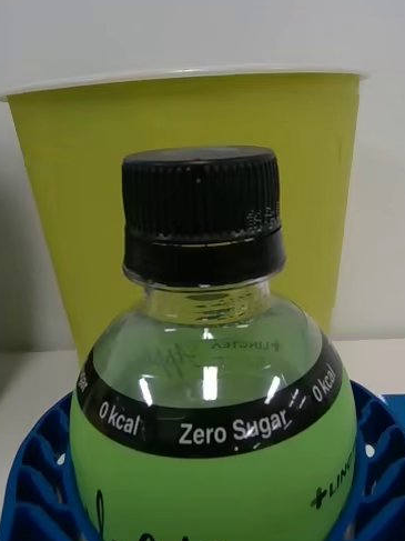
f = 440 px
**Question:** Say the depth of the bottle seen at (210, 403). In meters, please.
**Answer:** 0.093 m.

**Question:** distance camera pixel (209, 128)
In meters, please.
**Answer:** 0.174 m.

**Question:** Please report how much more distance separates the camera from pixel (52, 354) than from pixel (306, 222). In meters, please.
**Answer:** 0.218 m.

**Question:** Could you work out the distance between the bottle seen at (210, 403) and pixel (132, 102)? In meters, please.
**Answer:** 0.126 m.

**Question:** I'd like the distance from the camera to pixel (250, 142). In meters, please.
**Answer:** 0.181 m.

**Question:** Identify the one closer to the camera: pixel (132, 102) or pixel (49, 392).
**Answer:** Pixel (132, 102).

